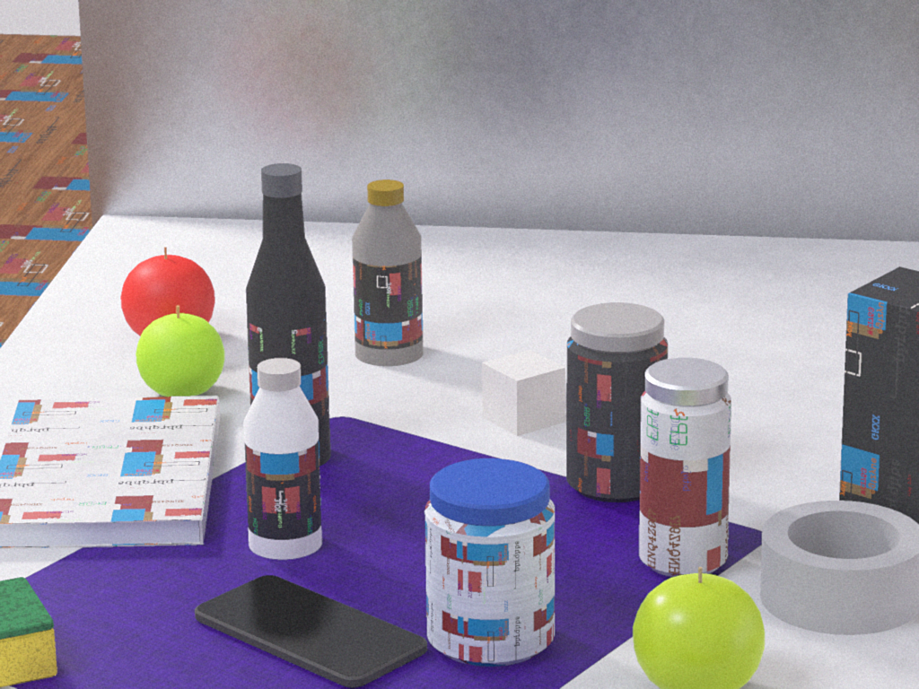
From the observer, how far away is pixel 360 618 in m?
1.907

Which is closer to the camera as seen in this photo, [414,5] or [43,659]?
[43,659]

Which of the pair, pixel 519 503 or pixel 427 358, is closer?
pixel 519 503

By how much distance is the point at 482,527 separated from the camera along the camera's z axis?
1821 millimetres

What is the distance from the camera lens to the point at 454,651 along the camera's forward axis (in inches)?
73.09

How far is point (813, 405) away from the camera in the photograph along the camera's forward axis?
2261mm

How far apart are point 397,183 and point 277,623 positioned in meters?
0.534

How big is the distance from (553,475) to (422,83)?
1.980 feet

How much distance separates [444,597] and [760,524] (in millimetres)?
311

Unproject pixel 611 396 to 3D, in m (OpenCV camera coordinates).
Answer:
(0.110, 0.037, 2.057)

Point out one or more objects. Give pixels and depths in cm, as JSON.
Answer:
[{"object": "jar", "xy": [608, 396], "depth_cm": 205.7}]

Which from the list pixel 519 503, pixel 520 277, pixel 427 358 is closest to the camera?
pixel 519 503

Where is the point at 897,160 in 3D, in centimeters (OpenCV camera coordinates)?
(40.0, -16.8, 259.4)

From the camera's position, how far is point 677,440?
1.933 metres

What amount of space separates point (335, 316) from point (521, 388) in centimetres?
30.8

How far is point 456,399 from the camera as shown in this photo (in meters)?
2.282

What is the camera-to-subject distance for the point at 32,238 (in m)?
5.305

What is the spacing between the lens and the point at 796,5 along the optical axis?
8.378 feet
